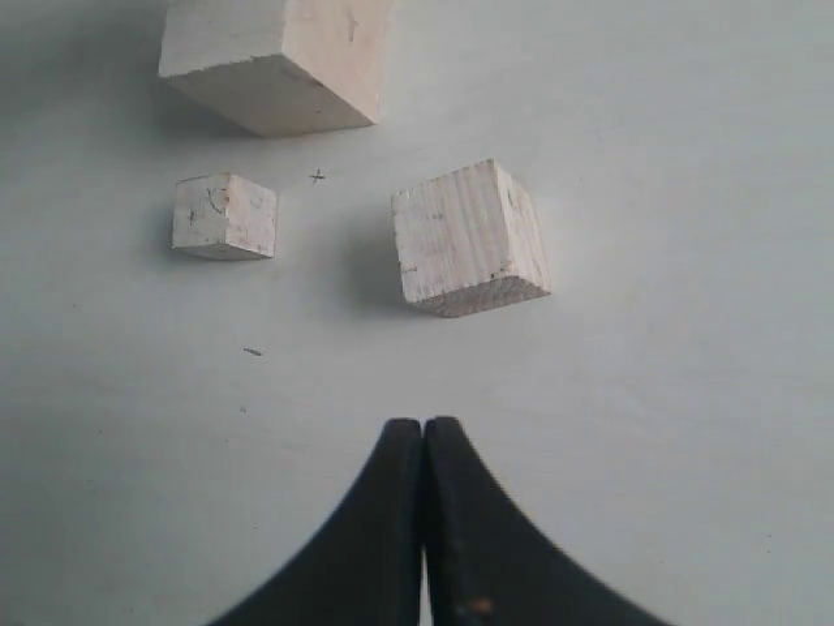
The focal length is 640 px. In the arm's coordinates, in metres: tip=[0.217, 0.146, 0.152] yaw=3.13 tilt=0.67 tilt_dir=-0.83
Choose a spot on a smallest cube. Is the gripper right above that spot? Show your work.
Smallest cube: pixel (224, 214)
Going straight down, the gripper lands at: (605, 410)
Offset right in the picture ≈ -0.190 m
Offset up in the picture ≈ 0.096 m
Picture right, in the arm's axes = (cos(yaw), sin(yaw)) = (cos(3.13), sin(3.13)) = (-1.000, 0.012)
Picture up, in the arm's axes = (-sin(yaw), cos(yaw)) = (-0.012, -1.000)
Move = offset right · picture right + offset up · picture up = -0.190 · (-1.000, 0.012) + 0.096 · (-0.012, -1.000) = (0.189, -0.098) m
New position = tip + move = (0.217, 0.146) + (0.189, -0.098) = (0.406, 0.048) m
Distance to move = √(0.189² + (-0.098)²) = 0.213 m
Lined up (within 0.02 m)? 0.213 ≥ 0.02, so no
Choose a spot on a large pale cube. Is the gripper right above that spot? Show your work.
Large pale cube: pixel (471, 251)
Going straight down, the gripper lands at: (605, 410)
Offset right in the picture ≈ -0.043 m
Offset up in the picture ≈ 0.064 m
Picture right, in the arm's axes = (cos(yaw), sin(yaw)) = (cos(3.13), sin(3.13)) = (-1.000, 0.012)
Picture up, in the arm's axes = (-sin(yaw), cos(yaw)) = (-0.012, -1.000)
Move = offset right · picture right + offset up · picture up = -0.043 · (-1.000, 0.012) + 0.064 · (-0.012, -1.000) = (0.042, -0.065) m
New position = tip + move = (0.217, 0.146) + (0.042, -0.065) = (0.259, 0.081) m
Distance to move = √(0.042² + (-0.065)²) = 0.077 m
Lined up (within 0.02 m)? 0.077 ≥ 0.02, so no
